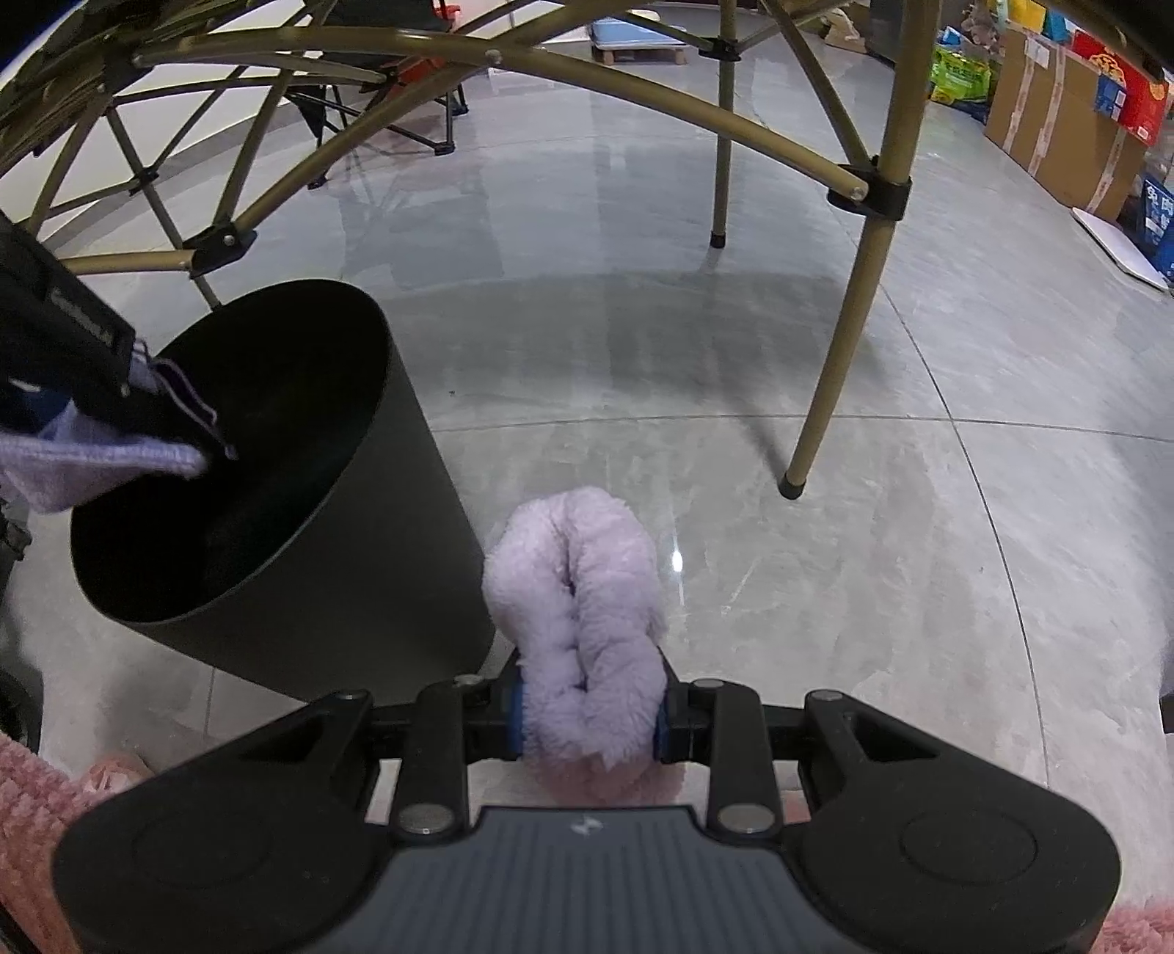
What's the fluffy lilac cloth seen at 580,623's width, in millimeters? Best guess: 35 mm.
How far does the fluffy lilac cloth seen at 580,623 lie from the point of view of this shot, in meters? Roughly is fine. 0.12 m, roughly.
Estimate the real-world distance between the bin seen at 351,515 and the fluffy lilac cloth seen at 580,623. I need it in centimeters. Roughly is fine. It comes to 13 cm.
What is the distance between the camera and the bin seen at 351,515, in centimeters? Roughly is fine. It's about 20 cm away.
